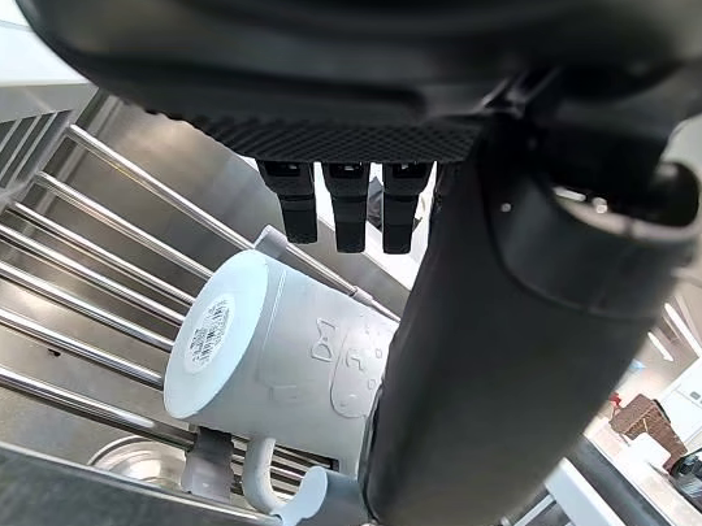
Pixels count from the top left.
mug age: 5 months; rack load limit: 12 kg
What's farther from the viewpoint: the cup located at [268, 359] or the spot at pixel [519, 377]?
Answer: The cup located at [268, 359]
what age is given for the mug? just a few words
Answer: 5 months
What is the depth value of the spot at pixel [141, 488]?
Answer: 9.3 centimetres
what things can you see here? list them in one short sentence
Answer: there's a pale mug with a sticker on its base, a metal rack, a sink with a drain, and a black gripper.
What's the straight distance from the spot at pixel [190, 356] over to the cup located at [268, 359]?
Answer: 4.1 centimetres
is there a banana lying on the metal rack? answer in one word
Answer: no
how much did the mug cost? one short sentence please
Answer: i can't tell the mug's price from the photo.
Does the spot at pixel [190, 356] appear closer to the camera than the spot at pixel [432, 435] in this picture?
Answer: No
